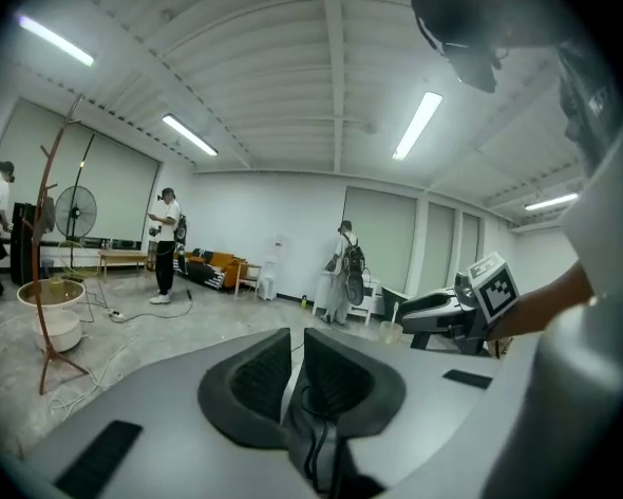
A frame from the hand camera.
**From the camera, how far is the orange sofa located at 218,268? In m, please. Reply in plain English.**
Depth: 2.85 m.

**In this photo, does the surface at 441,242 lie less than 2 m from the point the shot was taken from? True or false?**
false

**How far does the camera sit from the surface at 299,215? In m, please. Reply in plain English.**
Maybe 3.28 m.

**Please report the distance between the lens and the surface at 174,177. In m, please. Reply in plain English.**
It's about 2.94 m away.

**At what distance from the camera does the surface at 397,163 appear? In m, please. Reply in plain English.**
Approximately 2.59 m.

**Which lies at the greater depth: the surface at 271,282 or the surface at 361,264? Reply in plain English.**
The surface at 271,282 is deeper.

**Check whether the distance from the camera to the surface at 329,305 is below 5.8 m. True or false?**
true

